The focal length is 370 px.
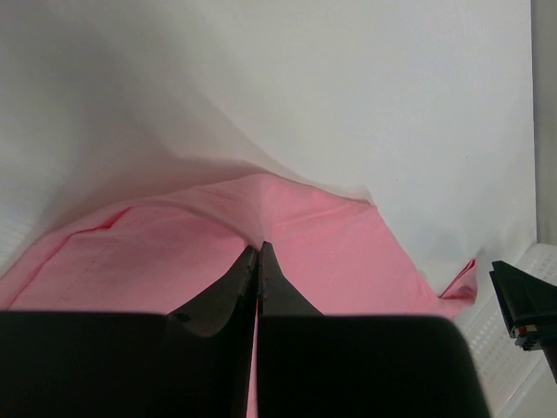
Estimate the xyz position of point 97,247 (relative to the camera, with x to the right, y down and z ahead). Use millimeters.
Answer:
(-80, 17, 160)

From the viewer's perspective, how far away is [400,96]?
0.245 metres

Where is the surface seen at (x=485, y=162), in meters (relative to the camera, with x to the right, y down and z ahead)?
(0.213, -0.048, 0.376)

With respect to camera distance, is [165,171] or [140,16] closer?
[140,16]

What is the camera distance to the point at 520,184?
18.68 inches

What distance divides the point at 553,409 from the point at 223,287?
0.913 m

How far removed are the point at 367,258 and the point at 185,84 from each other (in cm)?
21.9

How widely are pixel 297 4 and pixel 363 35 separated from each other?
0.050 meters

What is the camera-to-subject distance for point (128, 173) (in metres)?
0.155

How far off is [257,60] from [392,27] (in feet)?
0.313

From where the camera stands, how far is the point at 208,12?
0.145 metres

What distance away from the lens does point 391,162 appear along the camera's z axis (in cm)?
27.3

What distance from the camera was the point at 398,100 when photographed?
0.801 ft

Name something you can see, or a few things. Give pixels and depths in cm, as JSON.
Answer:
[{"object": "cloth", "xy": [348, 259], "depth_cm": 29.5}]

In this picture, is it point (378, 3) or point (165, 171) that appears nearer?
point (165, 171)

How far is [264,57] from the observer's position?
0.170m

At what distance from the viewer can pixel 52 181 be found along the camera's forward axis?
0.453ft

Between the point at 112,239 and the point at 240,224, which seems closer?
the point at 112,239
